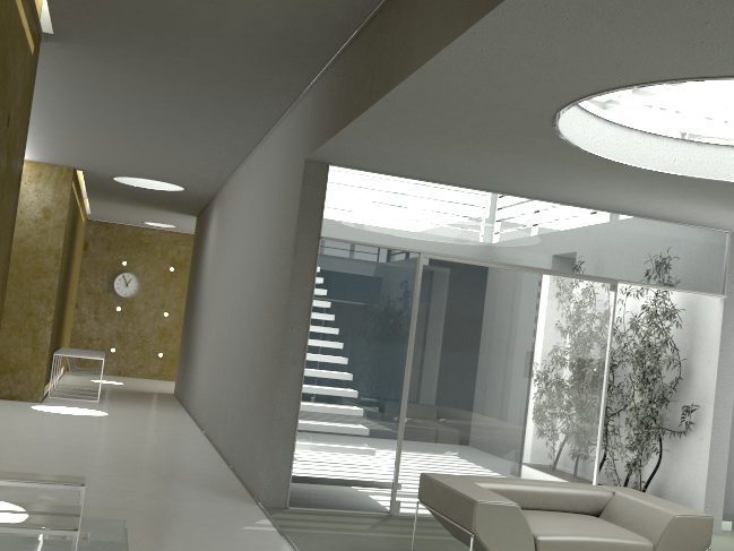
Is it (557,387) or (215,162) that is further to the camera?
(215,162)

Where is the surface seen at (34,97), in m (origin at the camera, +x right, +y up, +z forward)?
(-3.17, 1.70, 9.91)

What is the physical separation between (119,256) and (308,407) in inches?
601

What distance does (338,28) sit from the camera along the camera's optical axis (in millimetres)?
6454

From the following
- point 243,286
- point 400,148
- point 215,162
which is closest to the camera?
point 400,148

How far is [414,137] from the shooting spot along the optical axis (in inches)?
258

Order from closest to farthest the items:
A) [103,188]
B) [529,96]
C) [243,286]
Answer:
[529,96], [243,286], [103,188]

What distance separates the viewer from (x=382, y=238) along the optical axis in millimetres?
8048

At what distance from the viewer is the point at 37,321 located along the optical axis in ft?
46.7

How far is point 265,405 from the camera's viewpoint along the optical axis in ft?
27.0

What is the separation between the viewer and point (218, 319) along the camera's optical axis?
12.7m

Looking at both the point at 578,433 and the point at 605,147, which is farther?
the point at 578,433

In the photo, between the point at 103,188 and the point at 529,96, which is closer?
the point at 529,96

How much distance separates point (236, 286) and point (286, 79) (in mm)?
3804

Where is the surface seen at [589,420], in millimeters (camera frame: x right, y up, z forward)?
(1890, -1229, 8382)

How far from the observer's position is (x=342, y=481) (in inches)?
311

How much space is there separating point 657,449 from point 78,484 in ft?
21.2

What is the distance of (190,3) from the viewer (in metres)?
6.36

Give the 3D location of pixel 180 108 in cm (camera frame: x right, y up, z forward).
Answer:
(-172, 155, 950)

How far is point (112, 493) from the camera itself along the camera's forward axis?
7.64 metres

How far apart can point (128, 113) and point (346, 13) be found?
4537mm

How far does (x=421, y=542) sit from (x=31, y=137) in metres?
7.72

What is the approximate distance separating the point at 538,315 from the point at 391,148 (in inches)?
85.2
